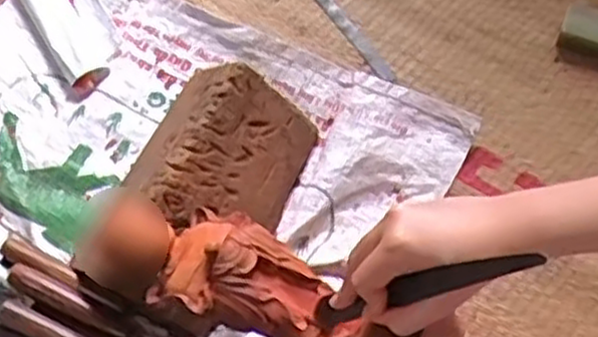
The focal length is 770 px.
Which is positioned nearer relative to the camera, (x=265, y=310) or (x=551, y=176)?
(x=265, y=310)

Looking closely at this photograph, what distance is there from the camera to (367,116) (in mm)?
685

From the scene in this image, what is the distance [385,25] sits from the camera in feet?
2.435

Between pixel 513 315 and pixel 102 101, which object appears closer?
pixel 513 315

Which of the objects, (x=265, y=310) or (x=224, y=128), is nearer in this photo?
(x=265, y=310)

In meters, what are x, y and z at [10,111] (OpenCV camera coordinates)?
(-0.262, -0.052, 0.721)

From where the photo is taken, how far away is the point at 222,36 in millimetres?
727

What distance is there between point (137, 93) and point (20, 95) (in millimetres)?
109

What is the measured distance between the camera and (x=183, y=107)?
2.248ft

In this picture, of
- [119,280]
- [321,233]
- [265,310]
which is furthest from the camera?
[321,233]

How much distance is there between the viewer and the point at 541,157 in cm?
68.8

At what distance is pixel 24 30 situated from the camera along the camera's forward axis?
0.754 m

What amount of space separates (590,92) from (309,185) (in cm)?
28.2

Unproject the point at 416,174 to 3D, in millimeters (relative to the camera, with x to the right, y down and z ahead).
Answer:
(104, 5, 677)

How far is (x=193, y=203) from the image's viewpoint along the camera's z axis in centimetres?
62.0

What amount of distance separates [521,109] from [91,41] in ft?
1.329

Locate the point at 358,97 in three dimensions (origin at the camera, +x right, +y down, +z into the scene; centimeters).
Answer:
(5.4, -6.4, 69.1)

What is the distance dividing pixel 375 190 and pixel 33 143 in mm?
306

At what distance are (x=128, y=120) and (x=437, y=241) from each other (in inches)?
13.64

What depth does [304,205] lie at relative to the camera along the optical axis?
663 mm

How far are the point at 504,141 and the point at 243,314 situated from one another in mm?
299

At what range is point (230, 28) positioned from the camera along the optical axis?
0.728 meters

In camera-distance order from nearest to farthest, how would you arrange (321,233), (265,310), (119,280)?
(265,310), (119,280), (321,233)
